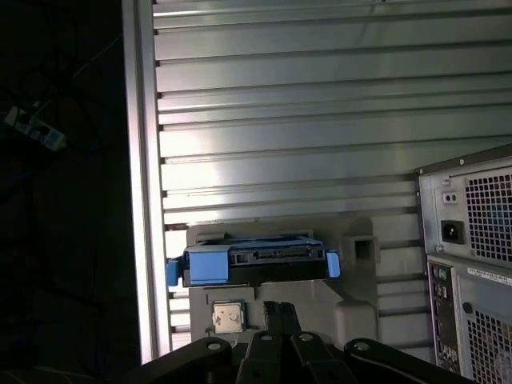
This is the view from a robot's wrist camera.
### Out of the slatted table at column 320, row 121 and the disk, which one is the farther away?
A) the disk
B) the slatted table
B)

### Looking at the picture, what's the actual width of the small square chip?
A) 7.1 centimetres
B) 3.6 centimetres
C) 1.9 centimetres
B)

### Which is closer: the small square chip, the grey holder?
A) the grey holder
B) the small square chip
A)

### Estimate the true distance between the disk at column 252, row 264 and the slatted table.
A) 35.9 centimetres
B) 89.0 centimetres
C) 56.5 centimetres
D) 22.8 centimetres
D)

